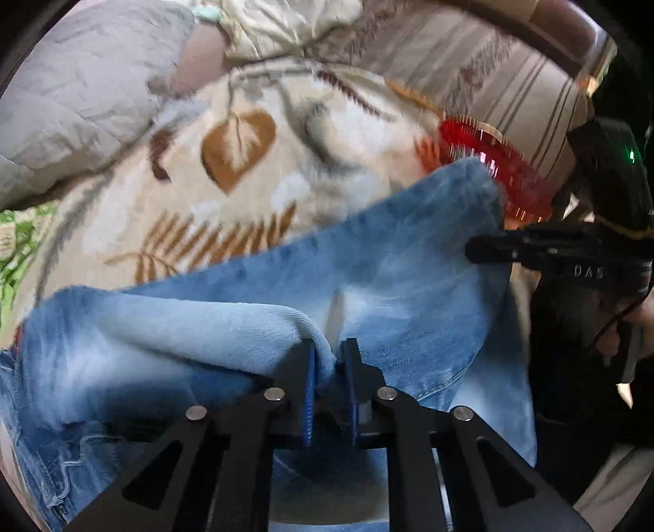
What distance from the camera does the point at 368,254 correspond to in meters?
0.182

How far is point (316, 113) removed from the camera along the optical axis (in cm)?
30.6

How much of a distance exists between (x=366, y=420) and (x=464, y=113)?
476mm

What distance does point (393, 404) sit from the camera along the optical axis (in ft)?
0.228

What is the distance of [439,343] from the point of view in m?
0.140

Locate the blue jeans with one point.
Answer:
(285, 303)

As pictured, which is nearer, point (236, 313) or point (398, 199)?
point (236, 313)

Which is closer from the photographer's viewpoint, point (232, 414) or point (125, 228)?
point (232, 414)

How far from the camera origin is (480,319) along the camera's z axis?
150 mm

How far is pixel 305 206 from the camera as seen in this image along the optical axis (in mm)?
216

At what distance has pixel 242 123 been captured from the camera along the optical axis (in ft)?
0.918

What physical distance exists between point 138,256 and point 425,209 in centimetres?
25.0

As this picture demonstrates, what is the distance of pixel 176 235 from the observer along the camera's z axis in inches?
7.77

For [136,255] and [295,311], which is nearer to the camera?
[295,311]

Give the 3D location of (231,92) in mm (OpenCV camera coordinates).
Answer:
(-165, -330, 324)

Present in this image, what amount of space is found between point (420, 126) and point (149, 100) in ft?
1.324

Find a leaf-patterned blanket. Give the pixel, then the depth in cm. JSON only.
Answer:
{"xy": [254, 172], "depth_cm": 24.2}

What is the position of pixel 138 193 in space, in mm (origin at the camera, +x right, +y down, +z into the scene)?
(-210, -99, 210)
